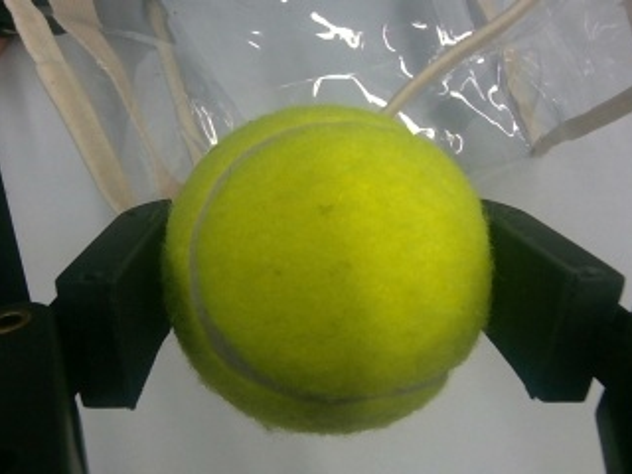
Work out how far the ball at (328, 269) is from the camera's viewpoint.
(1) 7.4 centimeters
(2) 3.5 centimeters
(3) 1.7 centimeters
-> 1
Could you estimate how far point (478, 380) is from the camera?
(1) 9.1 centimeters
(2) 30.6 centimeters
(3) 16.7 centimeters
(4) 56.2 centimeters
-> 2
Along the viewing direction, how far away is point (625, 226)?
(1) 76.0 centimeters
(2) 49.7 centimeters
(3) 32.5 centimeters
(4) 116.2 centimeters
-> 3
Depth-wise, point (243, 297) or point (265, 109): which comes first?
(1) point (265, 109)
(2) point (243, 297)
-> 2
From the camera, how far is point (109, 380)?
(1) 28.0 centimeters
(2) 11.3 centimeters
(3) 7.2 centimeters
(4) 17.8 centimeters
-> 3
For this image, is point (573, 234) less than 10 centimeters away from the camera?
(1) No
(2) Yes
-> 1
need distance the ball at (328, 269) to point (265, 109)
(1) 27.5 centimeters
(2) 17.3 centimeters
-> 1
